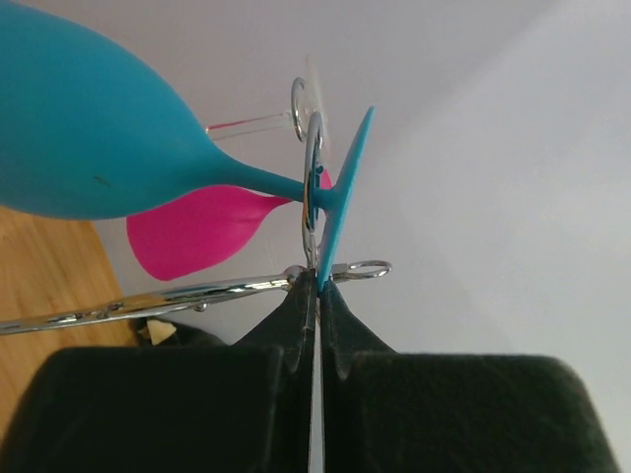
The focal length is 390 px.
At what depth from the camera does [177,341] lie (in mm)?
587

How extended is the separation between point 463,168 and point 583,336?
1.206ft

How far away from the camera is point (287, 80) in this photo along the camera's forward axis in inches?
19.35

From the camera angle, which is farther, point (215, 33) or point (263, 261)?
point (263, 261)

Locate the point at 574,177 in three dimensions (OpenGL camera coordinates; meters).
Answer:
(0.354, 0.087, -0.533)

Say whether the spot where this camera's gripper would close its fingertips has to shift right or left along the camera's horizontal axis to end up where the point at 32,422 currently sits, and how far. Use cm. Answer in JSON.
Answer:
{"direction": "left", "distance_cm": 2.3}

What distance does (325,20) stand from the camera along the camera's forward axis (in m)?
0.467

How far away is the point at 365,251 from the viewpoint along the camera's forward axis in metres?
0.580

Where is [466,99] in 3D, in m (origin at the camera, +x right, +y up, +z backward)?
(0.188, 0.183, -0.496)

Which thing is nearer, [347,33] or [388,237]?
[347,33]

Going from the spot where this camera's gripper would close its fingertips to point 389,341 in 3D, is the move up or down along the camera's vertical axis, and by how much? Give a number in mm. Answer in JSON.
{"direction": "down", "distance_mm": 150}

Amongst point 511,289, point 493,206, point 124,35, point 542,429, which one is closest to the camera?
point 542,429

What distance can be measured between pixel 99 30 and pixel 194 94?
13.1 cm

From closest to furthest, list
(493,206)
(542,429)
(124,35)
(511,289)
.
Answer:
(542,429) < (124,35) < (493,206) < (511,289)

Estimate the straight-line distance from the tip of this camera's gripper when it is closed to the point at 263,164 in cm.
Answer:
40.9

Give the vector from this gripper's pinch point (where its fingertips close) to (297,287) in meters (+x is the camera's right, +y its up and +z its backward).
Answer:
(-0.008, 0.002, 0.019)

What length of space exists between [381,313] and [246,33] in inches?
17.47

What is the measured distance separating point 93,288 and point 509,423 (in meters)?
0.591

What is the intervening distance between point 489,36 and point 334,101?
204mm

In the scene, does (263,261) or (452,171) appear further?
(263,261)

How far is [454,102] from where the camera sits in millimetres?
498

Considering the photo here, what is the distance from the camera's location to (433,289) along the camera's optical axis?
60.1cm

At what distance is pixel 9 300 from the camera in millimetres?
387

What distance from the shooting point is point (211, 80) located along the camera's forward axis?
1.608 feet

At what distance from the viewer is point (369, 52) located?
0.479 metres

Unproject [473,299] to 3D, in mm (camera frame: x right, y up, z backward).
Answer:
(241, -94, -608)

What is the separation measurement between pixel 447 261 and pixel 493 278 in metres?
0.081
